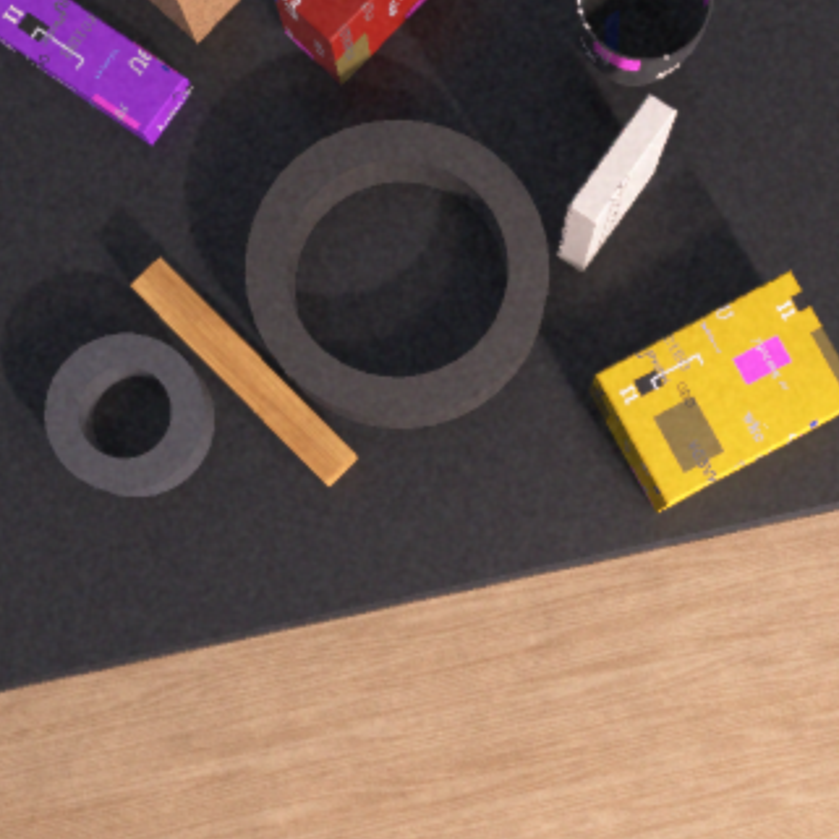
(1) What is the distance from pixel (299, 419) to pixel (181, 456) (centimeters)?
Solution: 4.2 centimetres
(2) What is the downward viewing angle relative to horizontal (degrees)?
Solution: 81 degrees
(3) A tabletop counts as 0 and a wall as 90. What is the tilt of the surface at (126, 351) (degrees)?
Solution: 2 degrees
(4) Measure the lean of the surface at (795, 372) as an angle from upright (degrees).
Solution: 90 degrees
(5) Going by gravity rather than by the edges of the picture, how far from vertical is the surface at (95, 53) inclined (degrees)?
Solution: 90 degrees
